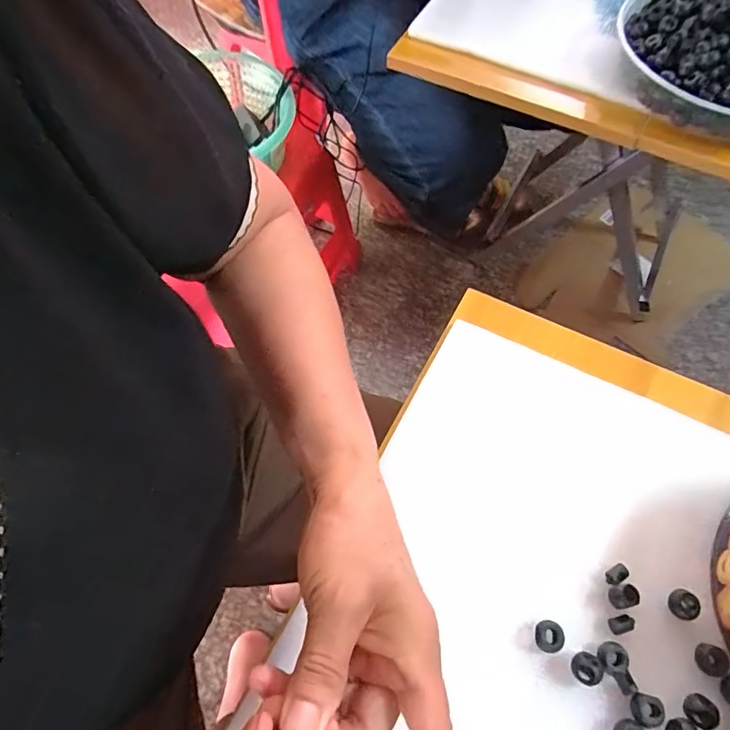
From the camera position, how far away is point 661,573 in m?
0.30

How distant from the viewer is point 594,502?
0.34 meters

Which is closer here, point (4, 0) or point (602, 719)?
point (4, 0)

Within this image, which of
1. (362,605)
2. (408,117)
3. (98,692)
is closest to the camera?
(362,605)

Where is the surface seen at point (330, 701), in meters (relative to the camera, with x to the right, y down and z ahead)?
(-0.014, 0.138, 0.203)

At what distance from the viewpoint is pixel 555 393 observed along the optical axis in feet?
1.26

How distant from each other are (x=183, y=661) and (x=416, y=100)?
27.98 inches

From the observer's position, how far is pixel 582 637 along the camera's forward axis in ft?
0.97

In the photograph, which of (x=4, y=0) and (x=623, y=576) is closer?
(x=4, y=0)

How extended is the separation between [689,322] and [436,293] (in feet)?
1.72

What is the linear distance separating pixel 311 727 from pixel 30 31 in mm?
261

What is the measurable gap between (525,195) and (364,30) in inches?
24.16

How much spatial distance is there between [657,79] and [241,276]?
1.520 ft

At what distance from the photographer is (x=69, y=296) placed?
0.18 metres

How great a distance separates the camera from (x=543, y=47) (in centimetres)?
64.6

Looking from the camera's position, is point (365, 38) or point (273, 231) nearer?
point (273, 231)

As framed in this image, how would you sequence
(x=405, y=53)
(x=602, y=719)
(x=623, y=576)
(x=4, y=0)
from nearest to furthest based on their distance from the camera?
(x=4, y=0) → (x=602, y=719) → (x=623, y=576) → (x=405, y=53)

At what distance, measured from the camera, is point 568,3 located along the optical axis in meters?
0.64

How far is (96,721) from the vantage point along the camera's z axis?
1.282 feet

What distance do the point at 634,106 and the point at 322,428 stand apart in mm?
516

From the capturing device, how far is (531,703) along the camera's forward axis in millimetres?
286

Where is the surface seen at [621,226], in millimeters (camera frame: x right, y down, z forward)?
(523, -281, 992)

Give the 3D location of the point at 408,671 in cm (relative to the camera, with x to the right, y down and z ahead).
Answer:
(1.9, 12.9, 20.6)
